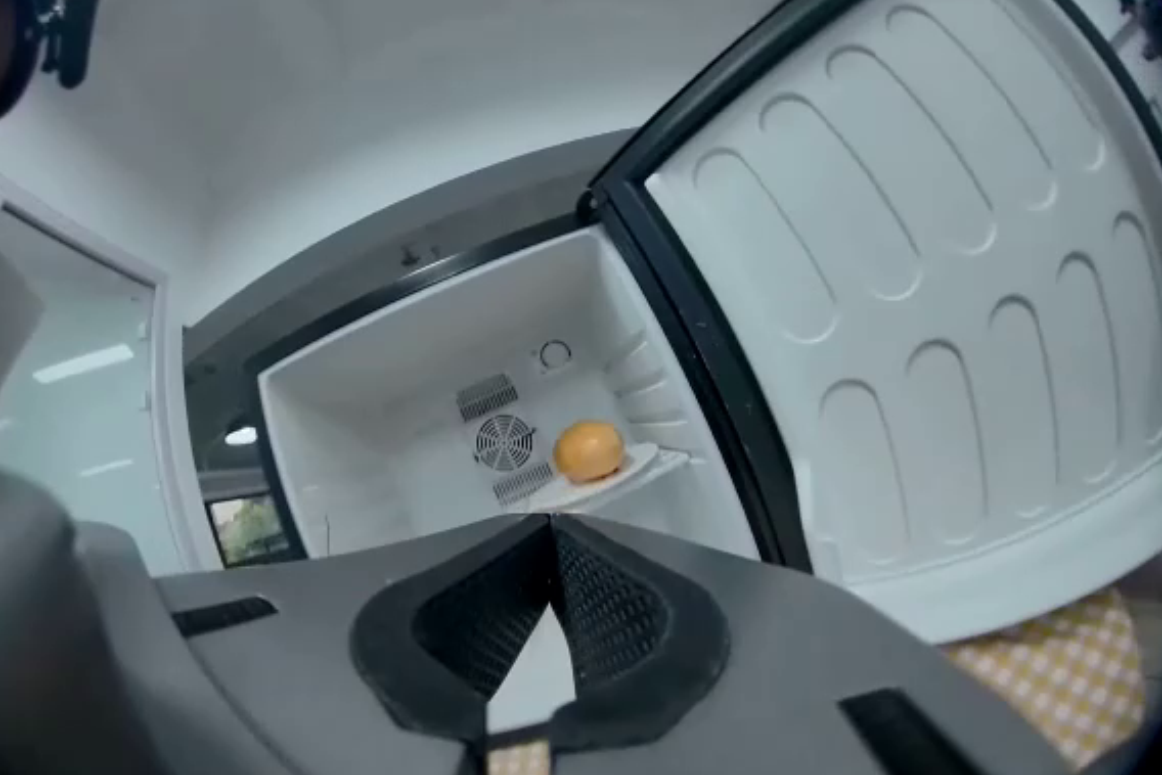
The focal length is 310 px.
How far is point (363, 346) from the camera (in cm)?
28.1
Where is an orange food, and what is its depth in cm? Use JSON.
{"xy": [592, 448], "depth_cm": 32.2}
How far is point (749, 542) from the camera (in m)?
0.24
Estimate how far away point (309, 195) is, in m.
1.19
